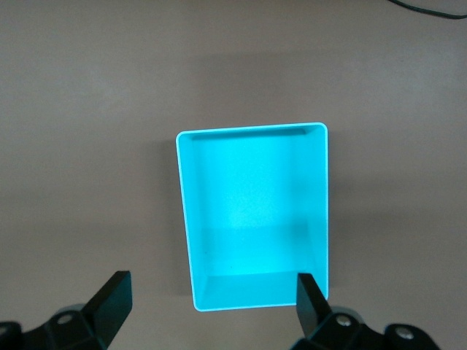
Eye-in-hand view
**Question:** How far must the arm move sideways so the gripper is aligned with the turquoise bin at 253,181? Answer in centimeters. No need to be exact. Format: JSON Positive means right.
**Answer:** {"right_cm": 5}

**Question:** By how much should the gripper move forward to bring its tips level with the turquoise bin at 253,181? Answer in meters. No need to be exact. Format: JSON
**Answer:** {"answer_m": 0.39}

